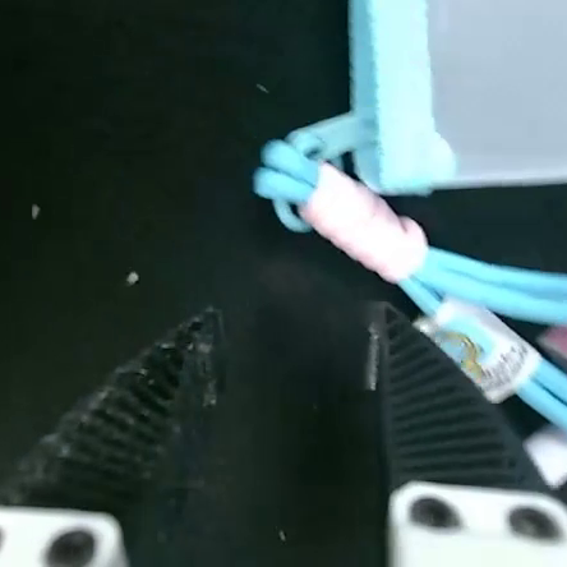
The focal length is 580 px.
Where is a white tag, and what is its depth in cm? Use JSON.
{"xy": [497, 359], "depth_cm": 15.1}
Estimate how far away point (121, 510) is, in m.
0.081
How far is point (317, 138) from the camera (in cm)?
14.2
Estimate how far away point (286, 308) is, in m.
0.154
